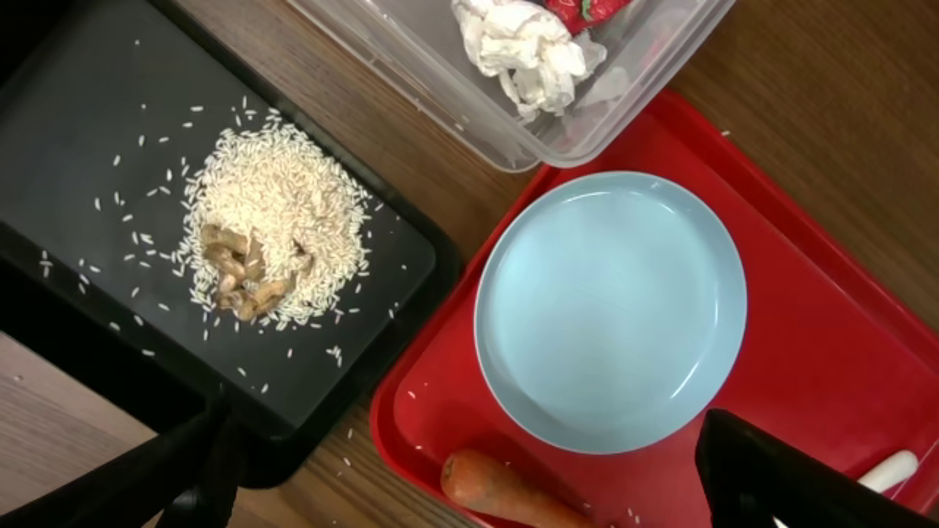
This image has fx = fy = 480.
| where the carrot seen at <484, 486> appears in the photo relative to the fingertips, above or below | below |
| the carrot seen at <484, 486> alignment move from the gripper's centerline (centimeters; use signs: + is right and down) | (+1, +18) |
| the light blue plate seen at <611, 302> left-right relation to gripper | right |
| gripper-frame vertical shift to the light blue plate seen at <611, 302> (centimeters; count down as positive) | +9 |
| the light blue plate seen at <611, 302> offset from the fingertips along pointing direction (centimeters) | 21 |
